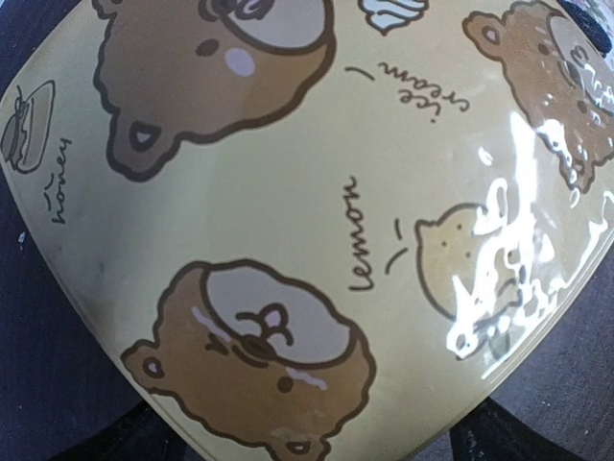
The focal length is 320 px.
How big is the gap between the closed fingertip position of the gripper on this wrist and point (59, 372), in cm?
16.7

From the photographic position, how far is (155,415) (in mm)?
73

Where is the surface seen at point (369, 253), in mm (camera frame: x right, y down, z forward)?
(12, 3, 68)

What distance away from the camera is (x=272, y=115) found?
68 millimetres

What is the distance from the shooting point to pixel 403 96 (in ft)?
0.223

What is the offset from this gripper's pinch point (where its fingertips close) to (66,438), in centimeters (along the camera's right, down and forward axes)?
(-16.9, 8.0, 5.1)

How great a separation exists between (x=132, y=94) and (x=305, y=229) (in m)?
0.057

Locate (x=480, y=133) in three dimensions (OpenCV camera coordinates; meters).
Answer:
(0.040, -0.026, 0.068)

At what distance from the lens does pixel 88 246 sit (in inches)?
2.67

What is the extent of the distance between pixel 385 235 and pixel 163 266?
1.97 inches

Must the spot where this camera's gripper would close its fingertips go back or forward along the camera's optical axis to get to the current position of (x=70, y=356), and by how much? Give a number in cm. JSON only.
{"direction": "forward", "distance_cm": 5.0}

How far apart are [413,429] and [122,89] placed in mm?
116

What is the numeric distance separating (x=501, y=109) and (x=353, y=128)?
39 millimetres

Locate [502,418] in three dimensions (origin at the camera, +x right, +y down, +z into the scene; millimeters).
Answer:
(49, 47, 67)

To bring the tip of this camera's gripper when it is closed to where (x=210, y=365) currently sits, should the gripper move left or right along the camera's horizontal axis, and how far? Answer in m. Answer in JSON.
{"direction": "left", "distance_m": 0.025}

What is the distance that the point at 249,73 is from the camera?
0.068 meters

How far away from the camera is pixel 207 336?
6.8 cm

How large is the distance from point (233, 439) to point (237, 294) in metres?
0.039

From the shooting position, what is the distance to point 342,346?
6.8 cm

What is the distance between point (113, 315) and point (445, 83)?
99mm

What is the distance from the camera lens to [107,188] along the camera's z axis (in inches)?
2.66

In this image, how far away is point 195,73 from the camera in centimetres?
6.9
